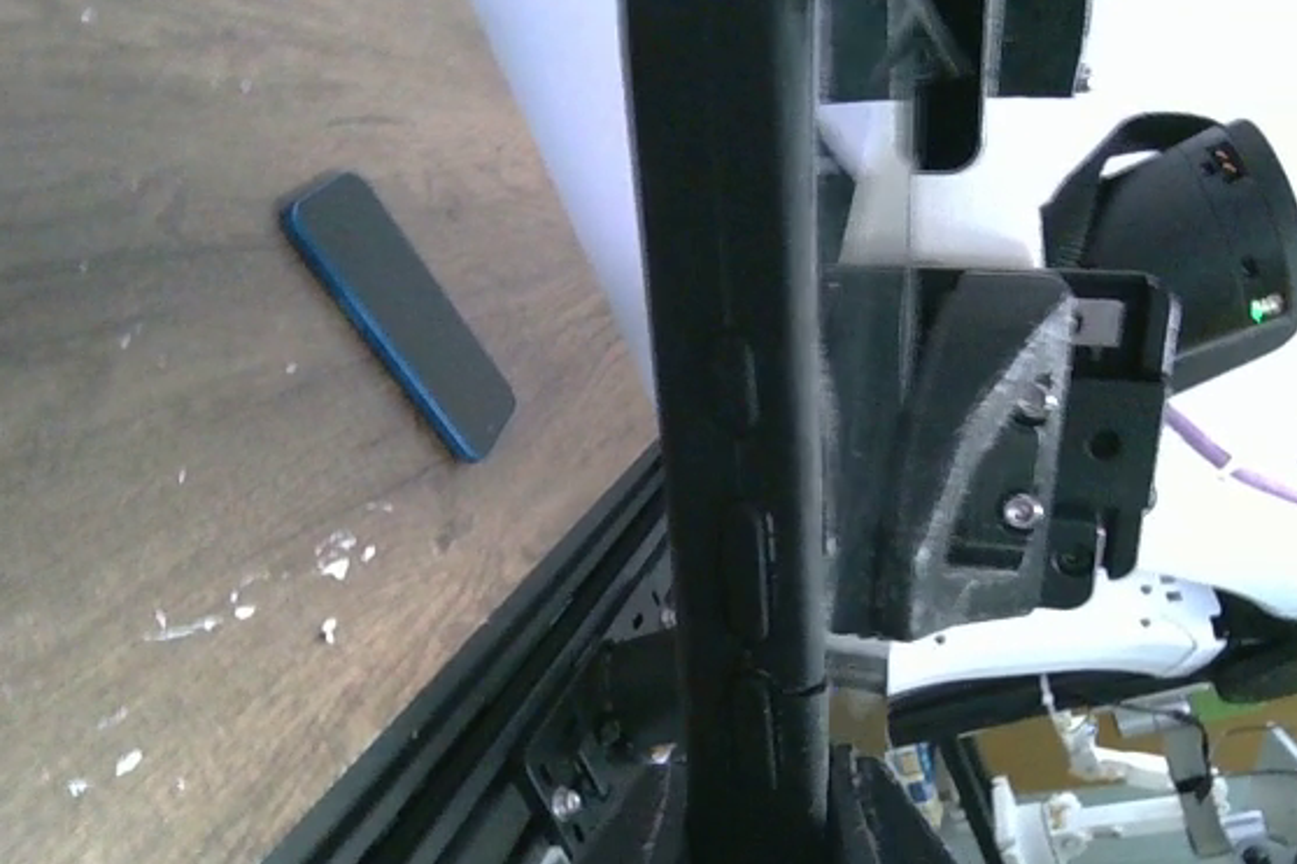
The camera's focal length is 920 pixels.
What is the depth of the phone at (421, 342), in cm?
43.1
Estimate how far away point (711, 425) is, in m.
0.068
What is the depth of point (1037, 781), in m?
1.508
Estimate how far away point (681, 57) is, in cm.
6.0
